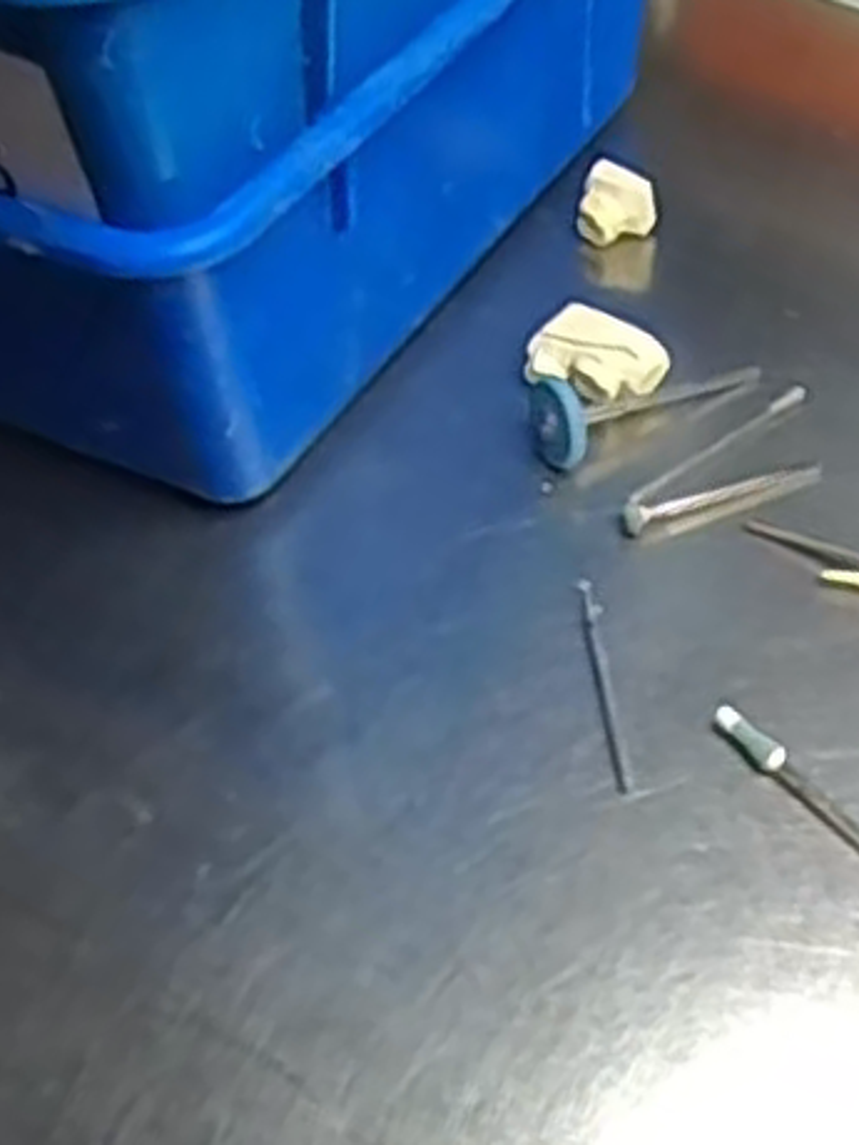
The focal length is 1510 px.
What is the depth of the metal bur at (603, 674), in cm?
24.2
